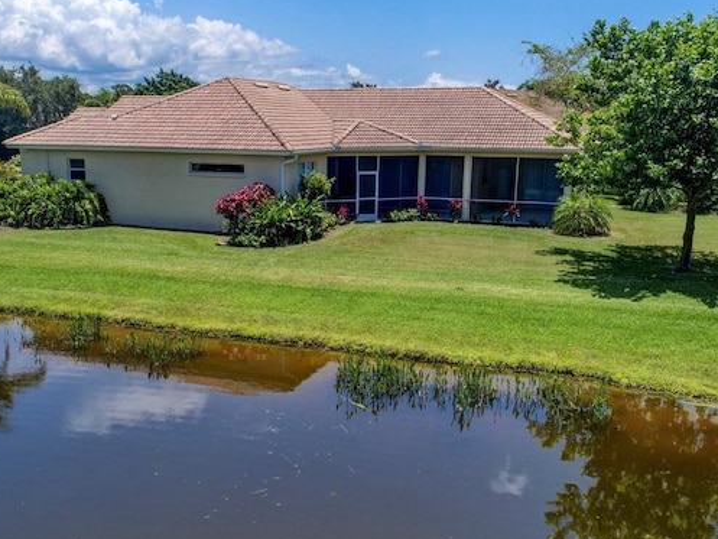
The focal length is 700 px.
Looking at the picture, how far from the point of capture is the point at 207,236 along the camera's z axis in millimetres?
22537

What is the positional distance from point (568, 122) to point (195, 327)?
1178cm

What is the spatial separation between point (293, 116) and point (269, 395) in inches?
687

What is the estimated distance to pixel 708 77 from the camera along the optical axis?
49.2ft

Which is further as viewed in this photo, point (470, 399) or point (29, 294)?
point (29, 294)

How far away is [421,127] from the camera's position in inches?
1077

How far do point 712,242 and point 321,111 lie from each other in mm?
15720

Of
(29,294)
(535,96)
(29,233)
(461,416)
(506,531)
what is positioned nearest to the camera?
(506,531)

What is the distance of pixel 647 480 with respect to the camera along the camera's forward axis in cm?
808

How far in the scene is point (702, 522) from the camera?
7.21 m

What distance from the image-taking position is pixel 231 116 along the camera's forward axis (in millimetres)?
24103

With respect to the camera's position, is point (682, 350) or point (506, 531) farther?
point (682, 350)

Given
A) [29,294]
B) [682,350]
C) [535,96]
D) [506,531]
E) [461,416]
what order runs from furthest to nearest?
[535,96]
[29,294]
[682,350]
[461,416]
[506,531]

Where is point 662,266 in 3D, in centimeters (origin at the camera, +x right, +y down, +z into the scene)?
(811, -8, 1869)

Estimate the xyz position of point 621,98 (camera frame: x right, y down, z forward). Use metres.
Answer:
(6.09, -3.95, 16.25)

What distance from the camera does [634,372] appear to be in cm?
1101

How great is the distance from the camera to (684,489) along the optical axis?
25.9 ft

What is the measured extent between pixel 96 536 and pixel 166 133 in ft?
61.8

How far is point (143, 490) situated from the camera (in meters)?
7.53

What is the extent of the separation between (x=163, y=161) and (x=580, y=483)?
19.0 metres

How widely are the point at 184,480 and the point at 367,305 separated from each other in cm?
694

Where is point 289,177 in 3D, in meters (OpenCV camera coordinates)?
(-2.23, -2.97, 22.75)
